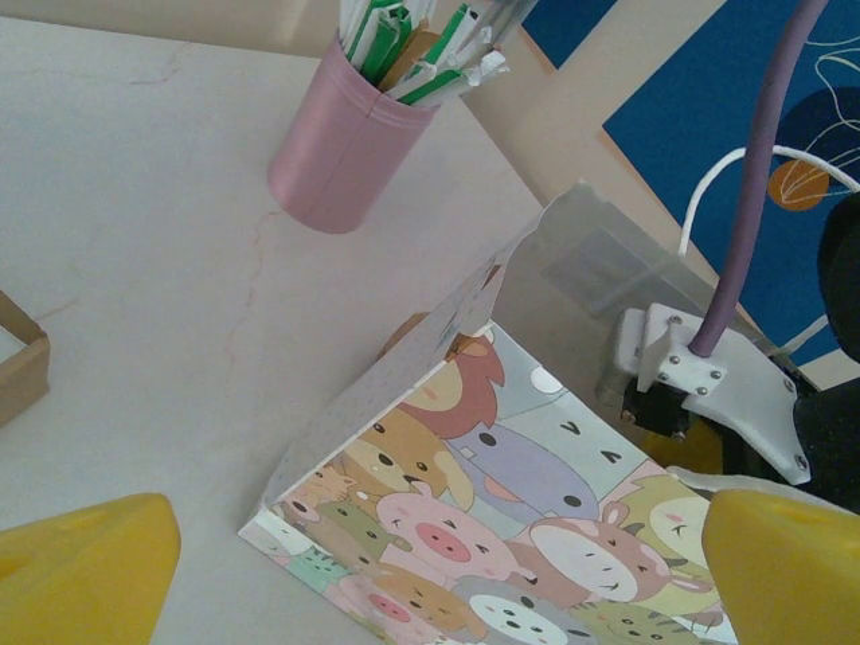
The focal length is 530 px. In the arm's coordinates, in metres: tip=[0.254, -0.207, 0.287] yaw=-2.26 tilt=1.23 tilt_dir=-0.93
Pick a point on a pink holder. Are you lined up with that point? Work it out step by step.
Pink holder: at (343, 148)
Where the gripper would land if lowered vertically: below the image
Offset right in the image ≈ 0.017 m
Offset up in the image ≈ 0.360 m
Image right, in the arm's axes = (cos(yaw), sin(yaw)) = (cos(-2.26), sin(-2.26)) = (-0.636, -0.772)
Image up, in the arm's axes = (-sin(yaw), cos(yaw)) = (0.772, -0.636)
Move = offset right * image right + offset up * image up = 0.017 * (-0.636, -0.772) + 0.360 * (0.772, -0.636) = (0.267, -0.242) m
Goal = tip + move = (0.254, -0.207) + (0.267, -0.242) = (0.521, -0.449) m
Length of the move = sqrt(0.267^2 + (-0.242)^2) = 0.360 m
Lined up (within 0.02 m)? 0.360 >= 0.02, so no
